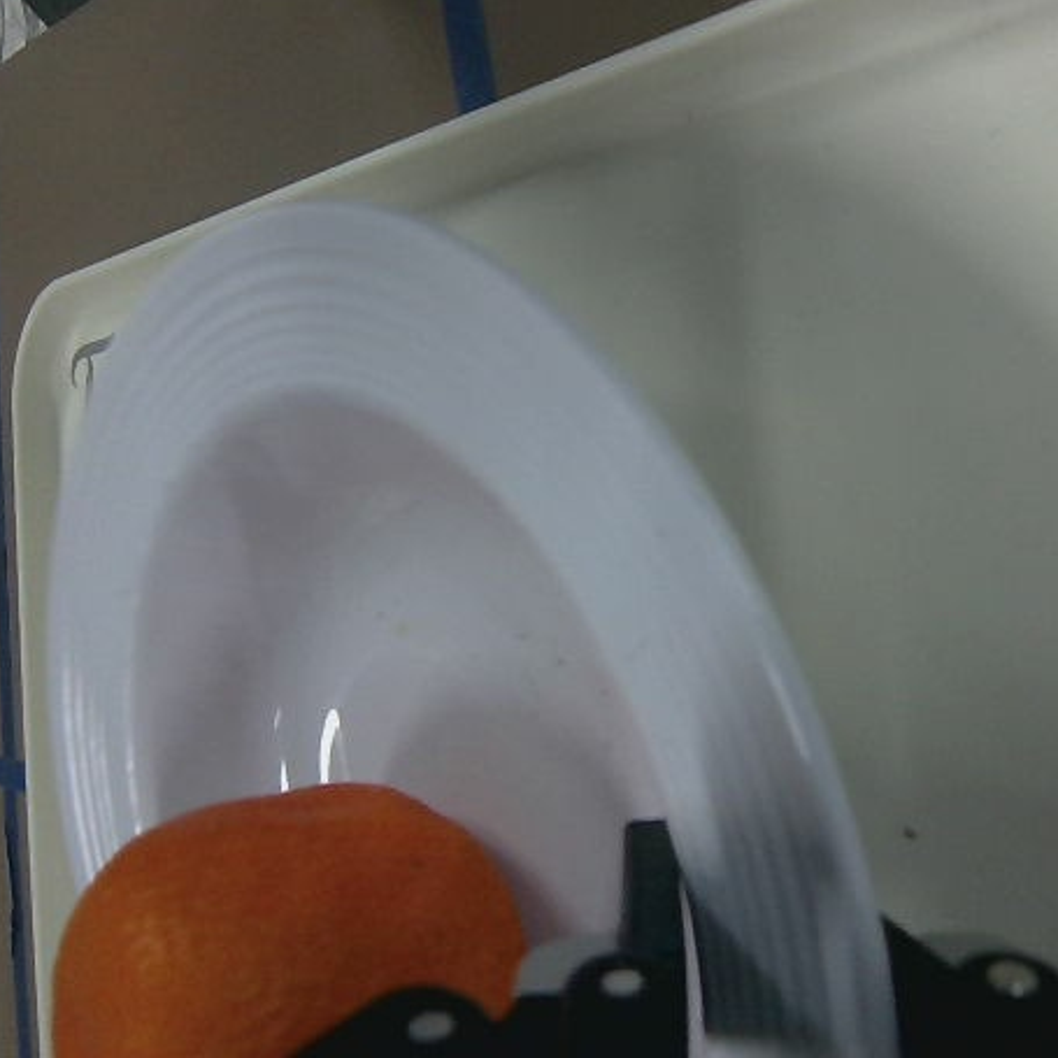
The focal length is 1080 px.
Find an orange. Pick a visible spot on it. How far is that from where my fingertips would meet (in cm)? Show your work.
Where the fingertips would meet: at (716, 889), depth: about 16.0 cm
Orange: at (252, 919), depth: about 16.1 cm
Forward = object depth - fingertip depth = 16.1 - 16.0 = 0.1 cm
Right of the fingertips: about -6.9 cm
Down from the fingertips: about 0.5 cm
Distance = sqrt(forward^2 + right^2 + down^2) = sqrt(0.1^2 + (-6.9)^2 + 0.5^2) = 6.9 cm
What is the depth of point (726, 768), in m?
0.125
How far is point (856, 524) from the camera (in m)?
0.178
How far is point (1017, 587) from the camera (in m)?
0.162
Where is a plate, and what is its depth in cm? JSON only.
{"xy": [382, 540], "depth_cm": 19.5}
